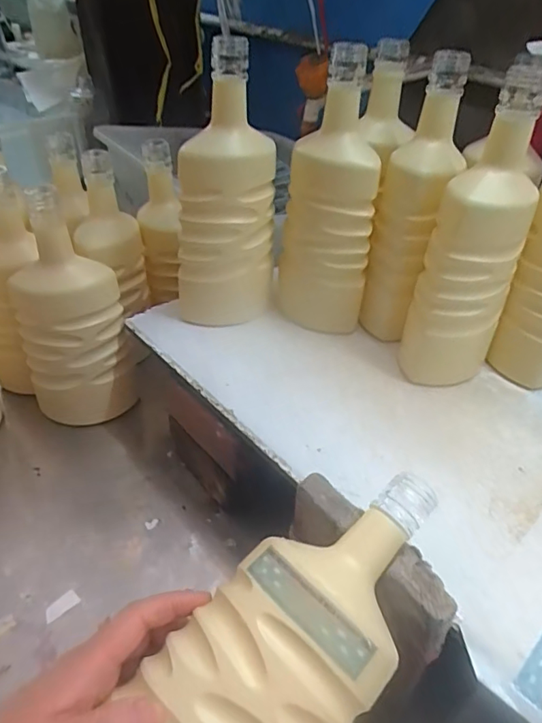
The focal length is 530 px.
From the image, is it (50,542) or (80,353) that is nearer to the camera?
(50,542)

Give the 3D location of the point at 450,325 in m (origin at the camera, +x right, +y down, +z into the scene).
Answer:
(0.154, -0.031, 0.455)

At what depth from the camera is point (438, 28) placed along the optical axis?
762 mm

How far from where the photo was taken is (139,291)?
2.052ft

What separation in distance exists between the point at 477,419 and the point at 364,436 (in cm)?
10.6

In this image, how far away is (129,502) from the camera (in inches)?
20.12

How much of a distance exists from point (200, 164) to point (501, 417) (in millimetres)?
335

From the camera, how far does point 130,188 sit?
0.895 meters

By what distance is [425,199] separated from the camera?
0.455 m

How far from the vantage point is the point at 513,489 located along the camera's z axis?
1.294ft

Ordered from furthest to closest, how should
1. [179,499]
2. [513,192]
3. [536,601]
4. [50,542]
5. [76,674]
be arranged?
[179,499] > [50,542] > [513,192] > [536,601] > [76,674]

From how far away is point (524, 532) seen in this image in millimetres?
366

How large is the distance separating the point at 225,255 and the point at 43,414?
10.90 inches

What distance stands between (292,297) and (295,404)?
14.1 centimetres

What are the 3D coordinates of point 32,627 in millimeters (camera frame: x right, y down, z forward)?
(-186, 207, 413)

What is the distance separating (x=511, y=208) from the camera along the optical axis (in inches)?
16.07

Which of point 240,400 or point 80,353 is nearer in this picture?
point 240,400

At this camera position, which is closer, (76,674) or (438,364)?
(76,674)

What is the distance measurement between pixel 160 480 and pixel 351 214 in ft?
1.057

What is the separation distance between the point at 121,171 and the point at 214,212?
1.493 feet

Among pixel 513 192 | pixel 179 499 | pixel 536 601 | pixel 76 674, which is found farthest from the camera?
pixel 179 499

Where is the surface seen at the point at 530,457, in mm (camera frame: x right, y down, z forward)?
(206, 76, 422)

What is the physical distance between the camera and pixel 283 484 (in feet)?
1.488
